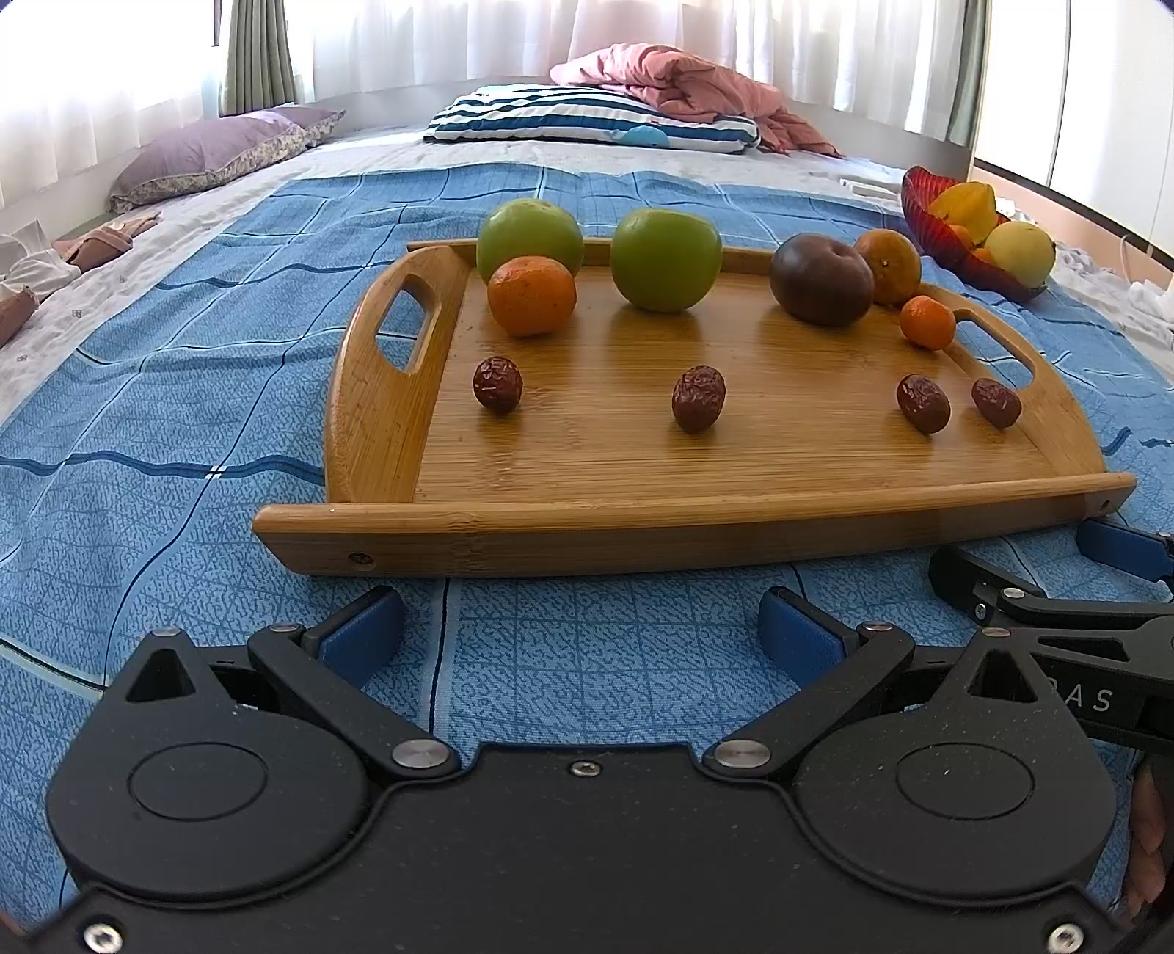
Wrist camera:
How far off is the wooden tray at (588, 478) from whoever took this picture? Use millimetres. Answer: Around 185 mm
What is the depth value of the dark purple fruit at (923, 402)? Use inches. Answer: Around 8.2 in
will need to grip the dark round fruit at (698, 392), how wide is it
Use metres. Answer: Around 0.019 m
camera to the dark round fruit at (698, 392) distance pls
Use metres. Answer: Around 0.198 m
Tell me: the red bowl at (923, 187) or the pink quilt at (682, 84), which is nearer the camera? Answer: The red bowl
